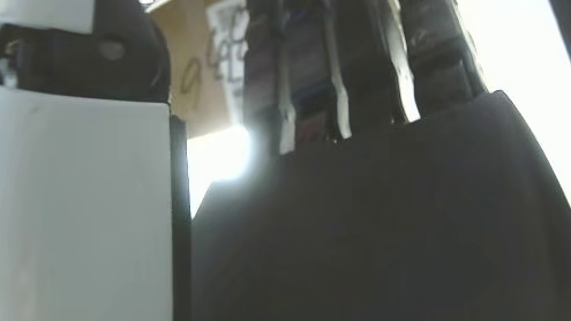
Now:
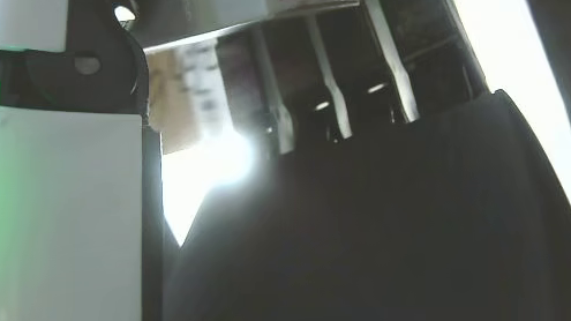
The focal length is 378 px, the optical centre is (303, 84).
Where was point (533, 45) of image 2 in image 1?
[560, 60]
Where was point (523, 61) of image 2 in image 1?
[549, 75]
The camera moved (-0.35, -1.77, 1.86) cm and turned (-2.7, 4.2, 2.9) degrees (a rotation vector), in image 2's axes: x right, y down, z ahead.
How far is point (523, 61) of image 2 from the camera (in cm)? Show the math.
Match in image 1: (549, 75)
Lens distortion: small
Corrected for the turn = (549, 75) rotated by (2.7, -4.2, -2.9) degrees = (511, 47)
Shift in y = 47 - 61 = -14 px
Pixels from centre = 47 - 84 = -37 px
Depth = (focal length * move down - pixels from centre * move ahead) / shift = (378 * (-1.77) - (-37) * 1.86) / (-14) = (-669.06 - (-68.82)) / (-14) = -600.24 / (-14) = 42.9 cm
